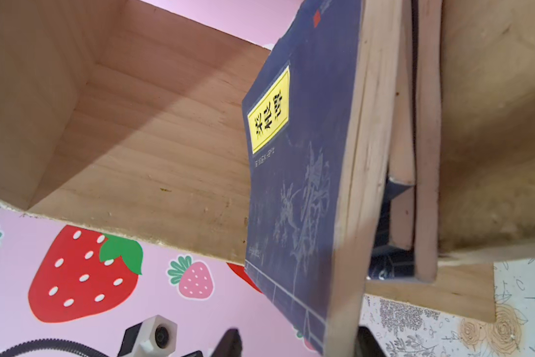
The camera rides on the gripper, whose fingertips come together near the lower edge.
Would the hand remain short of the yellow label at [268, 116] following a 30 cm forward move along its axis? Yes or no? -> No.
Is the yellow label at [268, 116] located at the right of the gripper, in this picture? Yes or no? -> No.
